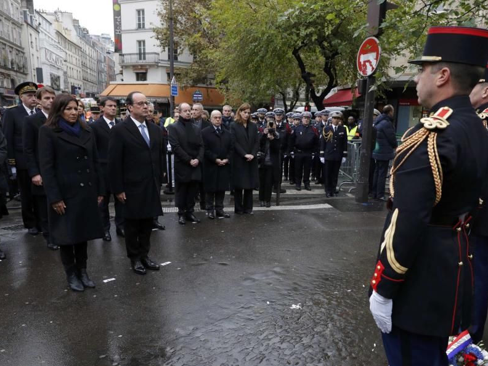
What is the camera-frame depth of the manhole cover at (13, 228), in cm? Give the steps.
Edges: (2, 229), (23, 225)
Physical size parallel to the image plane ≈ 37.0 cm
Size in pixels = √((23 − 2)² + (229 − 225)²) = 21 px
Focal length ≈ 450 px
Distance = focal length × physical size / size in pixels = 450 × 37.0 / 21 = 792.9 cm
